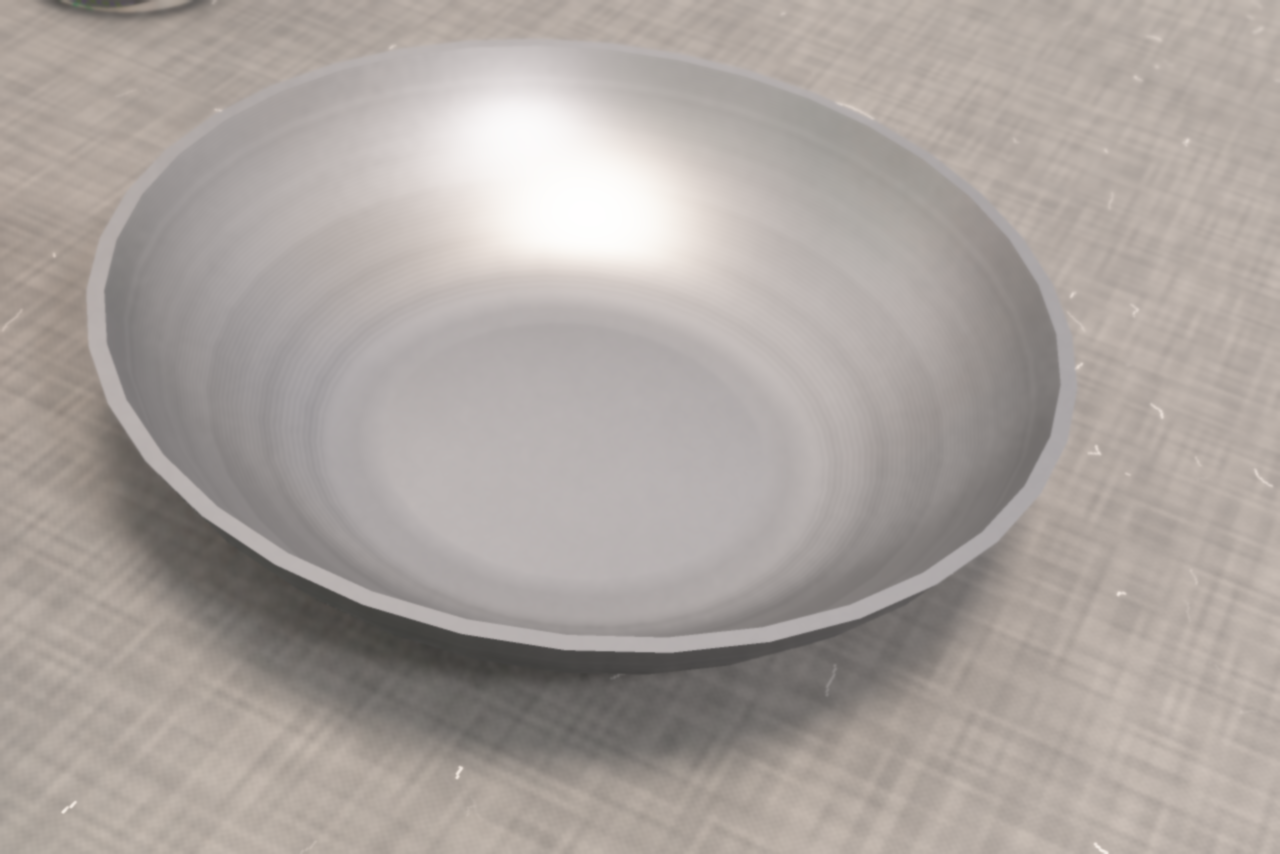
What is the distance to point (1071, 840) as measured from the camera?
12.44 inches

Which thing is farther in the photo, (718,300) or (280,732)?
(718,300)

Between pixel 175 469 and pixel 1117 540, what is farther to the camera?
pixel 1117 540

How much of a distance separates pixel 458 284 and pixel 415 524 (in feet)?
0.233

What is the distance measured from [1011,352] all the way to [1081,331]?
0.225 feet

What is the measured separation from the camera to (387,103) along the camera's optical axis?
1.317ft

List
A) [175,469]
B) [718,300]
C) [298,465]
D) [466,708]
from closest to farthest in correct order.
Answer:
1. [175,469]
2. [466,708]
3. [298,465]
4. [718,300]

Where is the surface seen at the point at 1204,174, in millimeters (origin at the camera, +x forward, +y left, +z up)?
(480, -142, 64)

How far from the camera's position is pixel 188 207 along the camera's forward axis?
1.201ft

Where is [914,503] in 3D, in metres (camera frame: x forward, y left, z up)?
(0.350, -0.051, -0.014)

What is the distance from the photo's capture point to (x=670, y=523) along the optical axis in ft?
1.172

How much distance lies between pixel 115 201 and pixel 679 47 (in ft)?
0.514

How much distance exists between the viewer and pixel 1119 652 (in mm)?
350

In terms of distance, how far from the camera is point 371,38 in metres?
0.487

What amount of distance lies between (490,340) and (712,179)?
0.062 m

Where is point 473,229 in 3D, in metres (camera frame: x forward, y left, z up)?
(0.407, 0.036, 0.042)

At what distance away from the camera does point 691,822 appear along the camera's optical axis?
310 millimetres

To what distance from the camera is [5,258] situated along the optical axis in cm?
40.3

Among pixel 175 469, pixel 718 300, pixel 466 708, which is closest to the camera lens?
pixel 175 469

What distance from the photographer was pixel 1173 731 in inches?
13.25

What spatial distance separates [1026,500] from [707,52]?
0.720 feet

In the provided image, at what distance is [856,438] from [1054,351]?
0.045 m
